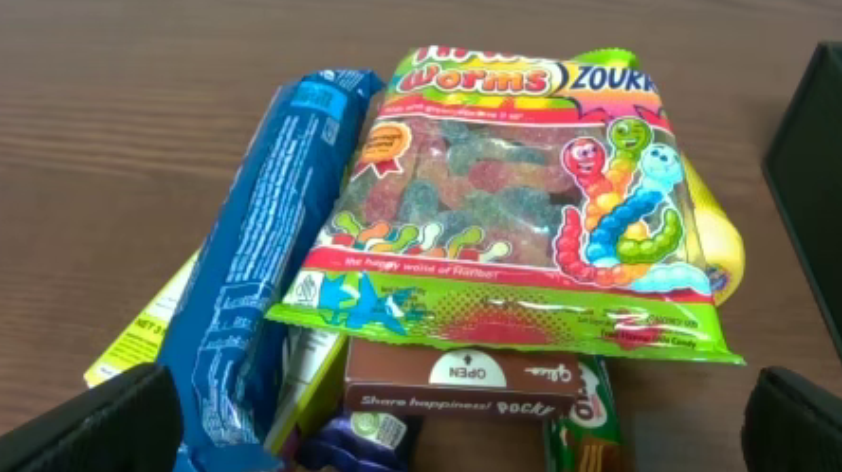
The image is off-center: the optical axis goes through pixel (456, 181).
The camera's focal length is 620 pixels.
**how far is the blue snack packet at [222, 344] from the camera along each axis (x right, y up, z backward)? give three numbers in m.**
(-0.071, -0.049, -0.184)

